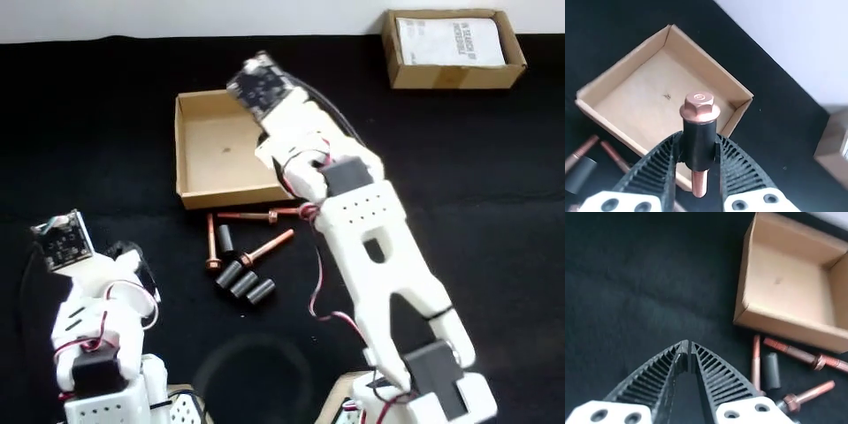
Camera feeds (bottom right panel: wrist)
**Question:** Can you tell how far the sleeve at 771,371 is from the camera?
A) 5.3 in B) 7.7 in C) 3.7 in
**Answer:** B

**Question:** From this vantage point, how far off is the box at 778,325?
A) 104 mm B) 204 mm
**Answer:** B

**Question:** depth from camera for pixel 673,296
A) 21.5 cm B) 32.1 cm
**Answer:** A

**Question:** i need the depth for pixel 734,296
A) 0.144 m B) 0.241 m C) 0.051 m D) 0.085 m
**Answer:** B

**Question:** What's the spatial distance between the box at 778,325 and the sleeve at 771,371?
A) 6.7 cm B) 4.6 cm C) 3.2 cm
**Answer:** B

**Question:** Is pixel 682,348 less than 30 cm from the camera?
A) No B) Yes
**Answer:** B

